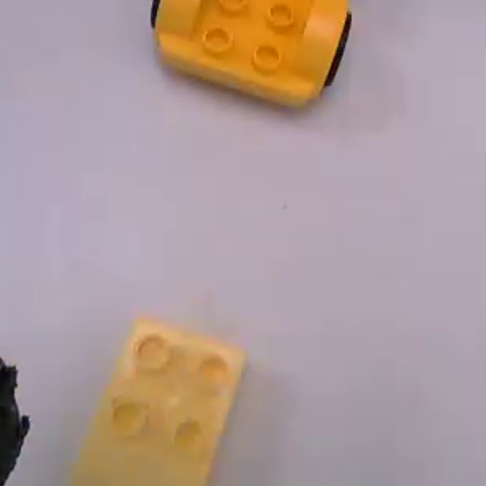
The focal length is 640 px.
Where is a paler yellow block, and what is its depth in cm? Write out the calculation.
Location: (154, 433)
Opposite edges: (101, 403), (217, 441)
Size in pixels = √((217 − 101)² + (441 − 403)²) = 122 px
Actual size ≈ 3.0 cm
Distance from the camera = focal length × actual size ÷ size in pixels = 640 × 3.0 ÷ 122 = 15.7 cm
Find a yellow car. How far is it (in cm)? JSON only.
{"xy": [248, 13], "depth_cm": 20.0}
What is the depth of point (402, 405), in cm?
19.2
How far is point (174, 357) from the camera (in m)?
0.163
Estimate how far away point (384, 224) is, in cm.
21.0
